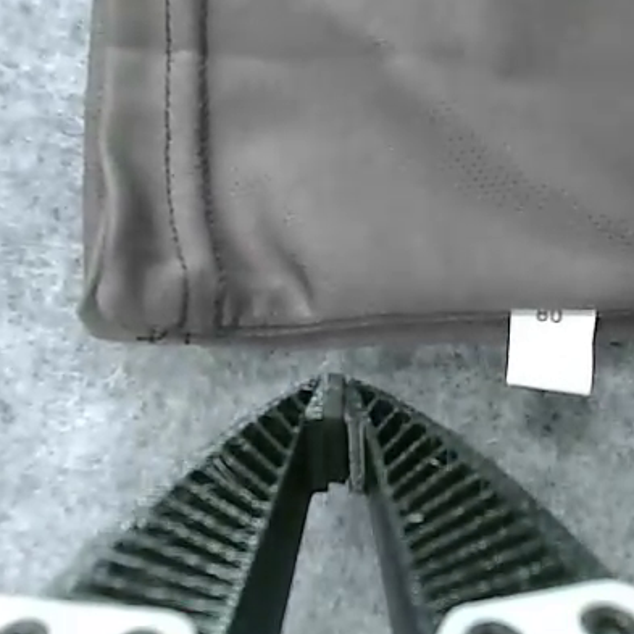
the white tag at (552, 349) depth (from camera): 12.6cm
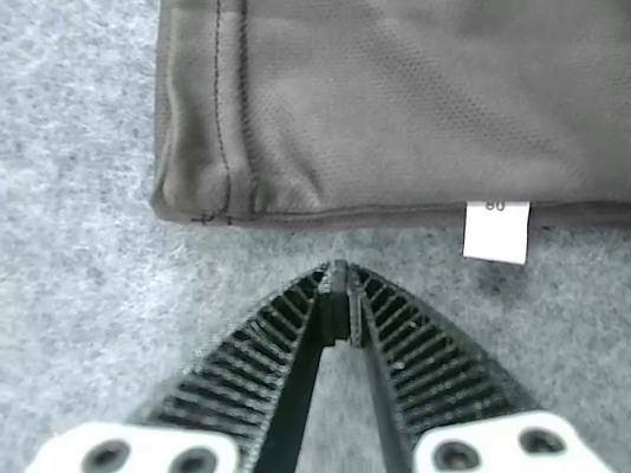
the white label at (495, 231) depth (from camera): 12.4cm
